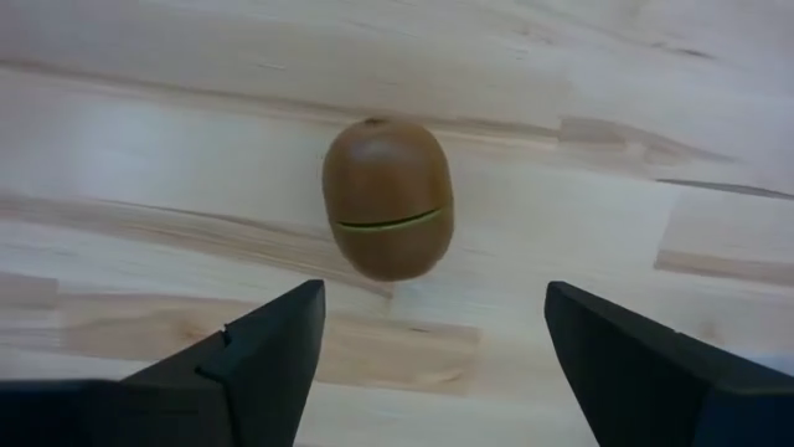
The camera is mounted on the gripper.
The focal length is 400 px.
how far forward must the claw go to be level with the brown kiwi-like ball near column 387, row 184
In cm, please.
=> 6.7 centimeters from the fingertips.
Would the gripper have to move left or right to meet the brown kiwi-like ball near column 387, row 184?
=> Confirmed: left.
